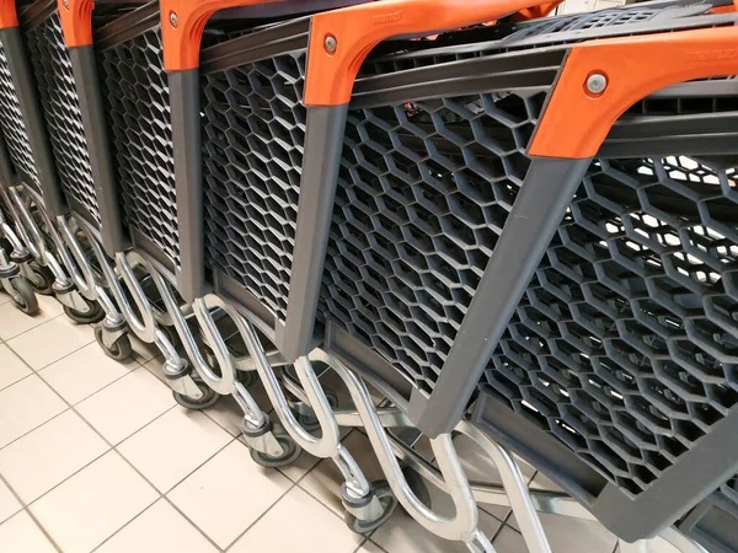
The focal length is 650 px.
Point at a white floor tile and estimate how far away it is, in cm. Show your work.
Pixel: (229, 493)
Endpoints: (185, 514), (278, 472)
Size in pixels = √((278 - 185)² + (514 - 472)²) = 102 px
Real size ≈ 22.6 cm
Depth = focal length × real size / size in pixels = 650 × 22.6 / 102 = 144.0 cm
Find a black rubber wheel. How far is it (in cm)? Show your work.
Pixel: (385, 513)
Endpoints: (354, 531), (391, 490)
Size in pixels = √((391 - 354)² + (531 - 490)²) = 55 px
Real size ≈ 11.6 cm
Depth = focal length × real size / size in pixels = 650 × 11.6 / 55 = 137.1 cm
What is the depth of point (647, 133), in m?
0.698
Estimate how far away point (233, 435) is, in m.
1.570
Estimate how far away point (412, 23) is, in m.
0.773
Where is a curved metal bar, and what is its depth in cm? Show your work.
Pixel: (399, 481)
Endpoints: (322, 353), (487, 549)
Size in pixels = √((487 - 322)² + (549 - 353)²) = 256 px
Real size ≈ 46.7 cm
Depth = focal length × real size / size in pixels = 650 × 46.7 / 256 = 118.6 cm
